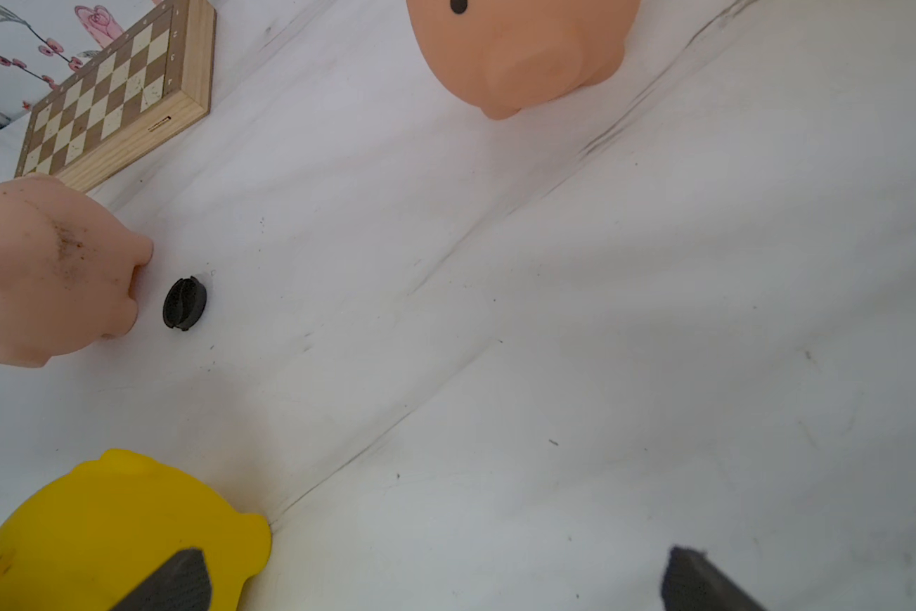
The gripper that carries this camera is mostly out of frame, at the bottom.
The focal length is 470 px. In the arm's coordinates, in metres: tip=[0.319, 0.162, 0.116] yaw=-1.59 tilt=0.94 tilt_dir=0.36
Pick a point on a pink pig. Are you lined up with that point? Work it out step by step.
Pink pig: pixel (27, 279)
Spot straight below the gripper: (556, 553)
Offset right in the image ≈ -0.289 m
Offset up in the image ≈ 0.135 m
Image right, in the arm's axes = (cos(yaw), sin(yaw)) = (cos(-1.59), sin(-1.59)) = (-0.019, -1.000)
Image up, in the arm's axes = (-sin(yaw), cos(yaw)) = (1.000, -0.019)
Move = offset right · image right + offset up · image up = -0.289 · (-0.019, -1.000) + 0.135 · (1.000, -0.019) = (0.140, 0.286) m
Goal = tip + move = (0.319, 0.162) + (0.140, 0.286) = (0.459, 0.448) m
Distance to move = √(0.140² + 0.286²) = 0.318 m
Lined up (within 0.02 m)? 0.318 ≥ 0.02, so no
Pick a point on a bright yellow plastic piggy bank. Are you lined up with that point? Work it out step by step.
Bright yellow plastic piggy bank: pixel (107, 522)
Spot straight below the gripper: (556, 553)
Offset right in the image ≈ -0.151 m
Offset up in the image ≈ 0.009 m
Image right, in the arm's axes = (cos(yaw), sin(yaw)) = (cos(-1.59), sin(-1.59)) = (-0.019, -1.000)
Image up, in the arm's axes = (-sin(yaw), cos(yaw)) = (1.000, -0.019)
Move = offset right · image right + offset up · image up = -0.151 · (-0.019, -1.000) + 0.009 · (1.000, -0.019) = (0.012, 0.151) m
Goal = tip + move = (0.319, 0.162) + (0.012, 0.151) = (0.331, 0.313) m
Distance to move = √(0.012² + 0.151²) = 0.151 m
Lined up (within 0.02 m)? 0.151 ≥ 0.02, so no
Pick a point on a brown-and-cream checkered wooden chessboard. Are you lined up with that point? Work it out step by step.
Brown-and-cream checkered wooden chessboard: pixel (135, 97)
Spot straight below the gripper: (556, 553)
Offset right in the image ≈ -0.314 m
Offset up in the image ≈ 0.316 m
Image right, in the arm's axes = (cos(yaw), sin(yaw)) = (cos(-1.59), sin(-1.59)) = (-0.019, -1.000)
Image up, in the arm's axes = (-sin(yaw), cos(yaw)) = (1.000, -0.019)
Move = offset right · image right + offset up · image up = -0.314 · (-0.019, -1.000) + 0.316 · (1.000, -0.019) = (0.322, 0.308) m
Goal = tip + move = (0.319, 0.162) + (0.322, 0.308) = (0.641, 0.470) m
Distance to move = √(0.322² + 0.308²) = 0.446 m
Lined up (within 0.02 m)? 0.446 ≥ 0.02, so no
